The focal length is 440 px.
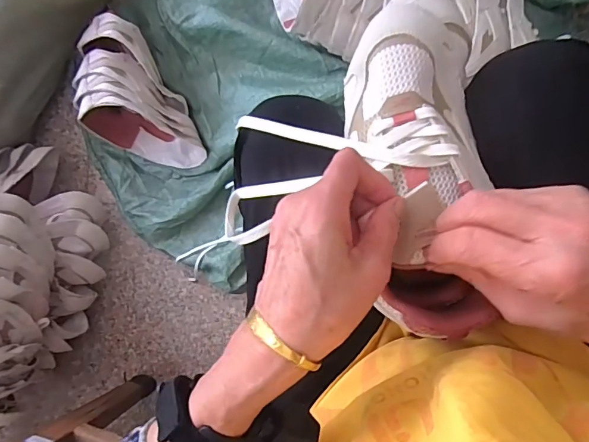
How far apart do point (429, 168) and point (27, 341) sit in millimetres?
793

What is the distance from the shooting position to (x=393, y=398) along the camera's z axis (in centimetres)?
27.6

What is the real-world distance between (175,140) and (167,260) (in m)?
0.244

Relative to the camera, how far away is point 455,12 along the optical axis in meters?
0.390

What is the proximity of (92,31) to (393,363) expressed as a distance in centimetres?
80.6

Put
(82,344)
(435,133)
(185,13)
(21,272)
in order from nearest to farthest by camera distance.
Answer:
1. (435,133)
2. (21,272)
3. (185,13)
4. (82,344)

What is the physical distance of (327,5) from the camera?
0.708 meters

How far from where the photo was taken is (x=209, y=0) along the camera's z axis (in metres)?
0.872

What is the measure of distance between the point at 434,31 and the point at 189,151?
637 mm

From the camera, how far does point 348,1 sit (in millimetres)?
697

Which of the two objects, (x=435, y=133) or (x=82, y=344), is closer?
(x=435, y=133)

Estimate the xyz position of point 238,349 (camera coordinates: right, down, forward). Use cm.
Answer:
(-3.2, 7.5, 25.2)

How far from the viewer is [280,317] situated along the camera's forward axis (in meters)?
0.239

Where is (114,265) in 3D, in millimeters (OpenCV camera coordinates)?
(-390, 98, 953)

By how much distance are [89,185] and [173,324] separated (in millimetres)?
360

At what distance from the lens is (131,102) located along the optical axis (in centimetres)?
79.3

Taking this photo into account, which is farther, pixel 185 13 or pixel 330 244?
pixel 185 13

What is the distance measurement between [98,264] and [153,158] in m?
0.255

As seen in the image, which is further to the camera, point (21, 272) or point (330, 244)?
point (21, 272)

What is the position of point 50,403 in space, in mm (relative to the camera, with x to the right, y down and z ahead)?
(-568, 426, 1002)

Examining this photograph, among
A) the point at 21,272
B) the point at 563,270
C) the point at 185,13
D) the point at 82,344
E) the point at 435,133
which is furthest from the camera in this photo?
the point at 82,344

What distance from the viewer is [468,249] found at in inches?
9.23

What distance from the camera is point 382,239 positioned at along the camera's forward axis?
0.857ft
